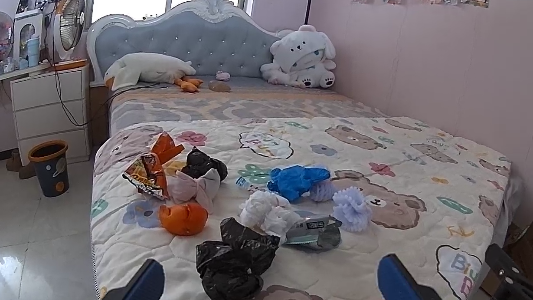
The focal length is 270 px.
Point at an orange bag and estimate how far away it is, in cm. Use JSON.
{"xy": [183, 217], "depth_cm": 33.4}
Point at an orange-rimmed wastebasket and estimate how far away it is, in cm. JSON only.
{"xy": [49, 167], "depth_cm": 112.1}
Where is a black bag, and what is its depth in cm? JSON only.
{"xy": [233, 264], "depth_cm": 24.9}
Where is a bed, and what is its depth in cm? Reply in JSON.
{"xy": [356, 159], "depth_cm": 75.2}
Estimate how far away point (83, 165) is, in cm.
157.9
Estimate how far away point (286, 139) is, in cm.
80.8
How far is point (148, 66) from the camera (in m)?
1.553
